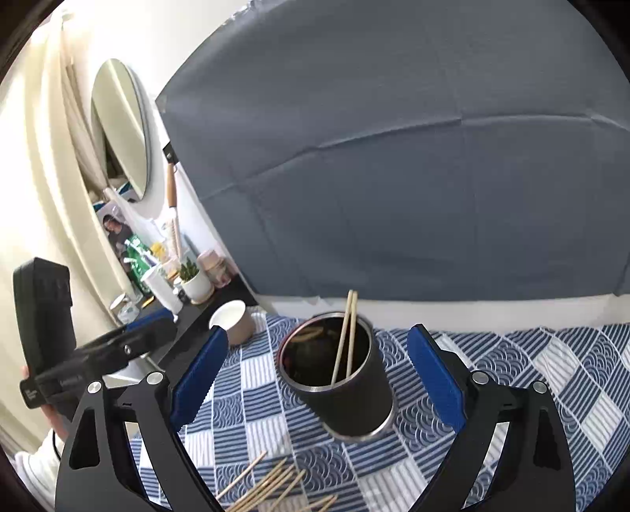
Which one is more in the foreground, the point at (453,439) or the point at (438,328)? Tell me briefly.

The point at (453,439) is closer to the camera.

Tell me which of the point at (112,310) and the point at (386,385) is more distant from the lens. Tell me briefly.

The farther one is the point at (112,310).

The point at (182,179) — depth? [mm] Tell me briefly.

About 547mm.

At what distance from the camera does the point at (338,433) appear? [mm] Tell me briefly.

267mm or so.

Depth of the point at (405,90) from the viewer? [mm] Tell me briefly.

Looks like 228mm.

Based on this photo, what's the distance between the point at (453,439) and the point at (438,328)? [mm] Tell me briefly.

201mm

